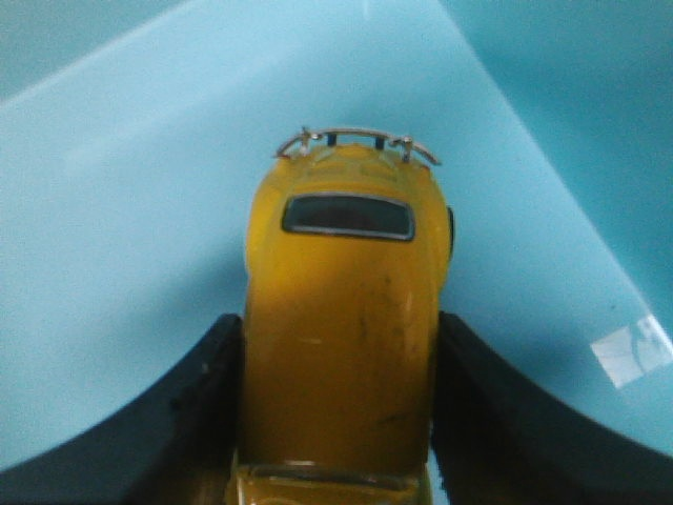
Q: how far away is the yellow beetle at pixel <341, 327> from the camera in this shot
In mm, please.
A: 91 mm.
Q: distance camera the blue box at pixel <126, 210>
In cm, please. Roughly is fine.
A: 18 cm.
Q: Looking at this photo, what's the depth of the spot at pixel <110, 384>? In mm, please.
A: 174 mm.
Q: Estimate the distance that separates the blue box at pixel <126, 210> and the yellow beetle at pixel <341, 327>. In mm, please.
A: 119 mm.
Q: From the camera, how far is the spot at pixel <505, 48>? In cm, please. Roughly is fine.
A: 17 cm.
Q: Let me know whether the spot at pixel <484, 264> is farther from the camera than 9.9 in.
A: No.
